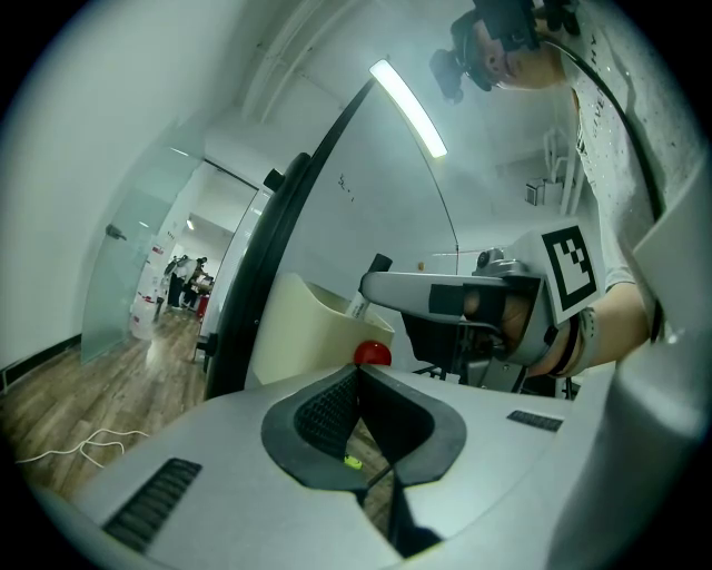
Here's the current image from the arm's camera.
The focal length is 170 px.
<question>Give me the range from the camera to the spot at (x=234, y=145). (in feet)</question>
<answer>Around 5.1 ft</answer>
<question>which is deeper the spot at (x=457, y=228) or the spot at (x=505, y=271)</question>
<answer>The spot at (x=457, y=228)</answer>
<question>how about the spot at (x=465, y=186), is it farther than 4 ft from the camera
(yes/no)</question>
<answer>Yes</answer>
